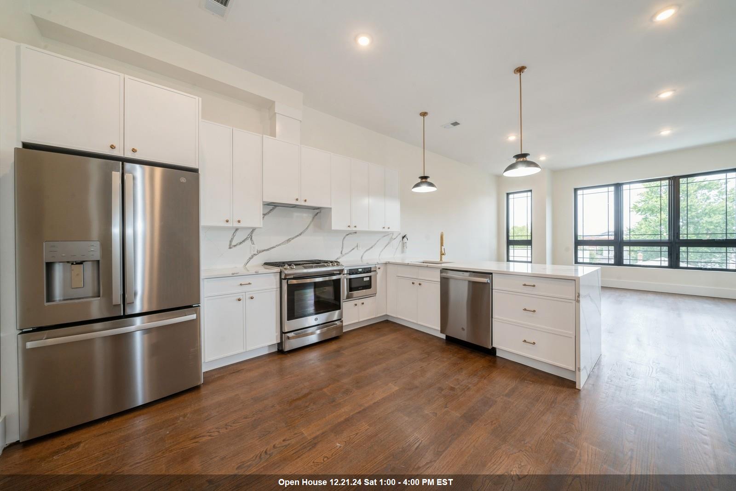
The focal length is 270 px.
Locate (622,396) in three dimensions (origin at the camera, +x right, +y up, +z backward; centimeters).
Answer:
(202, -120, -213)

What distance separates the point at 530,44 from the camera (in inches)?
101

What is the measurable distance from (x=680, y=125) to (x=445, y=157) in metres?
3.78

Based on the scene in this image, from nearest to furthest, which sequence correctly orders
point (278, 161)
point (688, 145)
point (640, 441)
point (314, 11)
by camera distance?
point (640, 441), point (314, 11), point (278, 161), point (688, 145)

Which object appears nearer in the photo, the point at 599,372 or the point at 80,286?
the point at 80,286

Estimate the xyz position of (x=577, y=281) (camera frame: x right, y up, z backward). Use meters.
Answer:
(1.75, -0.30, -2.24)

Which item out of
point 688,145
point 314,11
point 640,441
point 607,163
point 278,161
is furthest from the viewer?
point 607,163

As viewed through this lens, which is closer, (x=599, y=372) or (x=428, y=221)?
(x=599, y=372)

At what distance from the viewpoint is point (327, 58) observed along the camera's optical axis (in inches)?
109

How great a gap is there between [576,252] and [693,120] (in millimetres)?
3691

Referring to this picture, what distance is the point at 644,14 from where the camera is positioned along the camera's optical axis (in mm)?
2203

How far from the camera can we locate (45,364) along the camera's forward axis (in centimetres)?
170

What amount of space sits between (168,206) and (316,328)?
6.39 ft

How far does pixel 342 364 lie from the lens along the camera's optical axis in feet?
8.92

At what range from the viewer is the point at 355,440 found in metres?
1.69

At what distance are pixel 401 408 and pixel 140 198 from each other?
8.17 feet

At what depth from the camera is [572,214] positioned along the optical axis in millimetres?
7137

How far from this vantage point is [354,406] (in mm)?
2045

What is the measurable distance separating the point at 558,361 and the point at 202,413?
2945 millimetres

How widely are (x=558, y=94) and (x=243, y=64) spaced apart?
12.5 feet

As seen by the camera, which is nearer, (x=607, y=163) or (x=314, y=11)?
(x=314, y=11)

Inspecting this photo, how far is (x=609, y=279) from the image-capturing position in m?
6.77

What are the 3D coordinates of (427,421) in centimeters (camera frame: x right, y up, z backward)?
(42, -123, -187)
